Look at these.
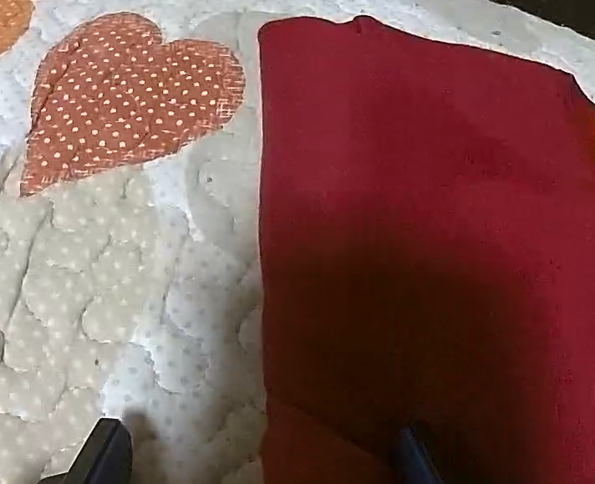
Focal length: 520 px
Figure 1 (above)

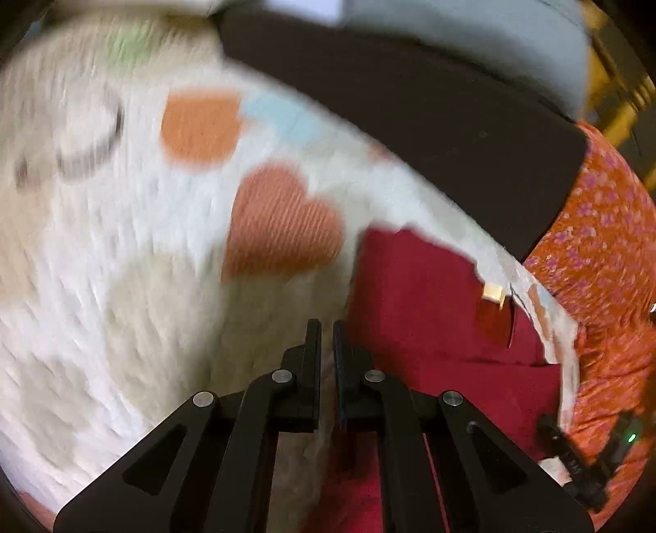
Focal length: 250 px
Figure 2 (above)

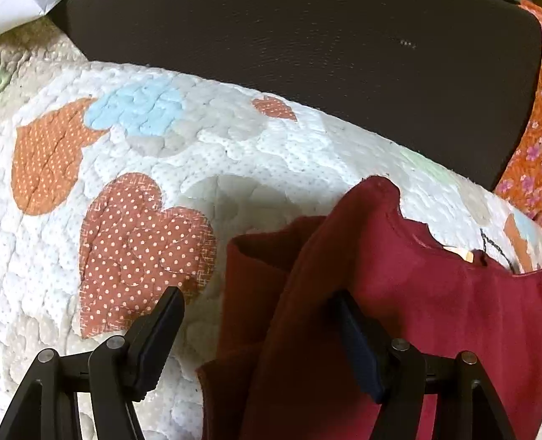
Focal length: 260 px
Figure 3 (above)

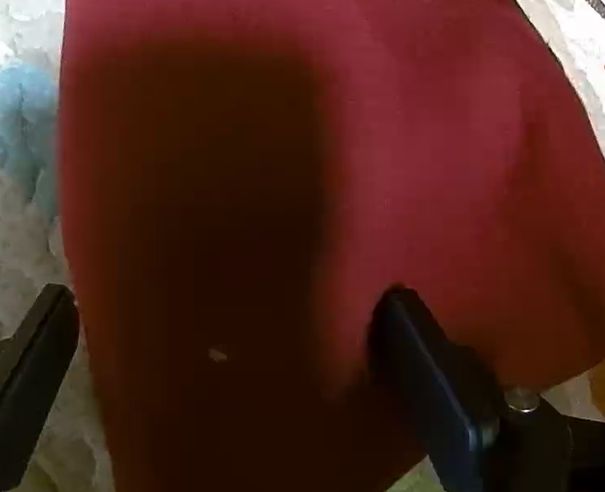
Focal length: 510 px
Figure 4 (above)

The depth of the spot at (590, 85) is 12.5in.
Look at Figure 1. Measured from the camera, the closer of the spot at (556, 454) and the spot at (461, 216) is the spot at (556, 454).
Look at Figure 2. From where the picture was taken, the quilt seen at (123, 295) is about 4.1in away.
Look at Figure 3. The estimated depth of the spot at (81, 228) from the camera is 4.9in.
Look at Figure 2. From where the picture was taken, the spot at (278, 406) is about 2.7in away.
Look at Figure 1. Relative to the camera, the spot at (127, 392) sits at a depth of 5.0in.
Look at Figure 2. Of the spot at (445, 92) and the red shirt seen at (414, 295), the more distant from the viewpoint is the spot at (445, 92).
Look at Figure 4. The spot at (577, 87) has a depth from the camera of 11.9in.
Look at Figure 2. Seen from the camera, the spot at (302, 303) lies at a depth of 6.1in.
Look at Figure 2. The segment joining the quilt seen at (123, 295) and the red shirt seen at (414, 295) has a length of 7.3in.
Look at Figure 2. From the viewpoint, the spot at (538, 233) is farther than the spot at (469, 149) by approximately 2.1in.
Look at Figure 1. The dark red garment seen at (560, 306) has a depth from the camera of 5.9in.
